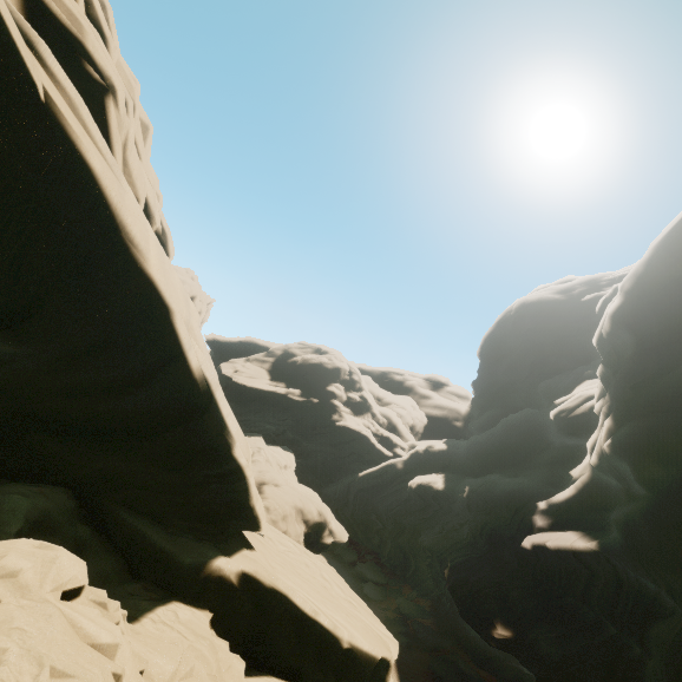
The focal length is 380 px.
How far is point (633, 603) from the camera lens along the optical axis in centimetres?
1971

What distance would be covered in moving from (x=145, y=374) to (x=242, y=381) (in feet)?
144

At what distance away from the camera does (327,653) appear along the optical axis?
8.91 meters

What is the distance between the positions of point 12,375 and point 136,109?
920 cm

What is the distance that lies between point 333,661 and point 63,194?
11216 mm

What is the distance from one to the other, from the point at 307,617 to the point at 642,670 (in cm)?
2138

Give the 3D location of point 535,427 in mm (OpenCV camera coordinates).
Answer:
(22823, 10333, 45291)

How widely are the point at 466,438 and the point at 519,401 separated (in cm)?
1822

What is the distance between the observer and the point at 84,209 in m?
5.58

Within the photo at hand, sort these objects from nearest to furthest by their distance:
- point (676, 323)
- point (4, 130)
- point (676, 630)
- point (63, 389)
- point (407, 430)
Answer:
point (4, 130), point (63, 389), point (676, 630), point (676, 323), point (407, 430)

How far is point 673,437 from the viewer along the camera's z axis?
17843mm

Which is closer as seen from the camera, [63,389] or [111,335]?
[111,335]

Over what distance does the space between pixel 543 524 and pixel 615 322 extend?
15.3 metres

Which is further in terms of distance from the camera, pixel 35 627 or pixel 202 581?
pixel 202 581

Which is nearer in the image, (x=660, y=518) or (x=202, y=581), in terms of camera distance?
(x=202, y=581)

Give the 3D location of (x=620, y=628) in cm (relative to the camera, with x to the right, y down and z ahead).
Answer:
(1440, 1491, 1979)

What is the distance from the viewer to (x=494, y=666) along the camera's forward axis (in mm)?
28649

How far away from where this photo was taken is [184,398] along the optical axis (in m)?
7.06

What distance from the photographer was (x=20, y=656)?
7.90 feet

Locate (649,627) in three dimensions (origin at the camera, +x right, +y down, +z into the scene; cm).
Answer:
(1483, 1383, 1848)

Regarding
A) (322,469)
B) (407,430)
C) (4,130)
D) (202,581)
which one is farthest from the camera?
(407,430)

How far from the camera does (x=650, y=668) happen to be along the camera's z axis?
16.6 meters

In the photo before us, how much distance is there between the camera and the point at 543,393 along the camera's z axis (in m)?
54.0
